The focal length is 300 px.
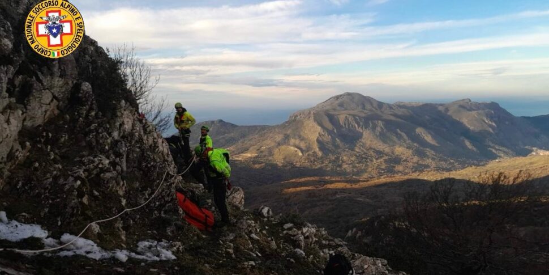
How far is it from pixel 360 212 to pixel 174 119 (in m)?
71.9

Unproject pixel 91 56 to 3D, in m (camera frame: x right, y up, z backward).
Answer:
(-7.79, 3.45, -12.83)

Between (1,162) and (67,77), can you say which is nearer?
(1,162)

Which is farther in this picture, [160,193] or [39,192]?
[160,193]

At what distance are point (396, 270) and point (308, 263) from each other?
24.3ft

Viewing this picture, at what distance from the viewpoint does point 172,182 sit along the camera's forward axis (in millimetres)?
11984

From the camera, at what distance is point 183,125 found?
16094 millimetres

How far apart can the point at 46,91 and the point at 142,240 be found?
5.91 m

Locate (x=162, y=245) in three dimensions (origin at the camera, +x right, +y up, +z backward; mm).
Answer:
(-3432, -3285, -9188)

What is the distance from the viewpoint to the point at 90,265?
6.83 meters

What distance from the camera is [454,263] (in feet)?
82.1

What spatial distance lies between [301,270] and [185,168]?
28.5ft

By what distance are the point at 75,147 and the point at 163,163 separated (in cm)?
325

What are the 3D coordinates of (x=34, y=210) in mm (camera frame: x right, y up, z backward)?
(-6173, -1866, -7746)

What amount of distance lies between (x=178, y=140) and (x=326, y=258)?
396 inches

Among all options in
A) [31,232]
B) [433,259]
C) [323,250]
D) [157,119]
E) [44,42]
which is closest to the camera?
[31,232]

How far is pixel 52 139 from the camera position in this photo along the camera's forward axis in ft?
31.0

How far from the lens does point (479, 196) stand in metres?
30.2

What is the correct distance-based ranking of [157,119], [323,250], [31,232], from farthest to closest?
1. [157,119]
2. [323,250]
3. [31,232]

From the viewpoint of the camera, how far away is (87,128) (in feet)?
34.6

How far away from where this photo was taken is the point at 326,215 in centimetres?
7856

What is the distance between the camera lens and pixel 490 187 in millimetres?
28562

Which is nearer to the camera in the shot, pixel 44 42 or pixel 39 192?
pixel 39 192
